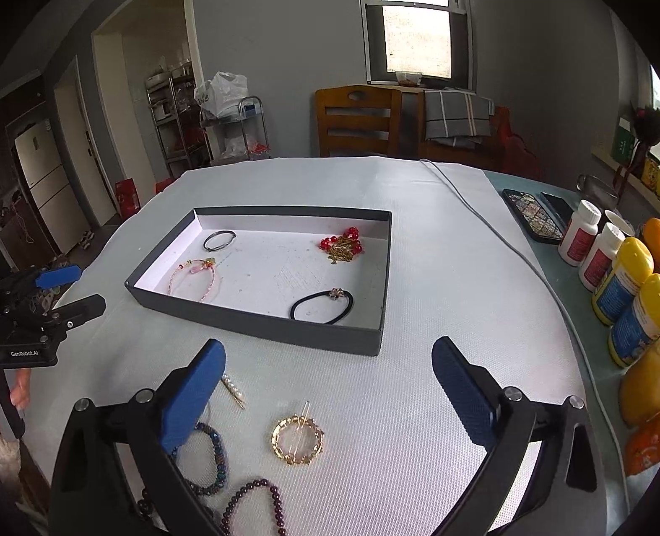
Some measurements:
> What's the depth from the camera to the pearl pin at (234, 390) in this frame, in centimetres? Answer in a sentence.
In this image, the depth of the pearl pin at (234, 390) is roughly 19 centimetres.
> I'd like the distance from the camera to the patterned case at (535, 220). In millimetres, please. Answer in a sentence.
The distance between the lens and the patterned case at (535, 220) is 329 millimetres.
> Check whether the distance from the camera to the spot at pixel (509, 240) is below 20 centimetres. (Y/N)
N
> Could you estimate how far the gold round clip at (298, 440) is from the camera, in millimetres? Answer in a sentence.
The distance between the lens and the gold round clip at (298, 440) is 160 millimetres.
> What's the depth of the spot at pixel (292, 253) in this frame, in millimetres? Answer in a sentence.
From where the picture was taken, the spot at pixel (292, 253) is about 316 millimetres away.
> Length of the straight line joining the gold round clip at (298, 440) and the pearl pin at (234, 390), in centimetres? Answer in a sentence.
A straight line from the gold round clip at (298, 440) to the pearl pin at (234, 390) would be 7 centimetres long.
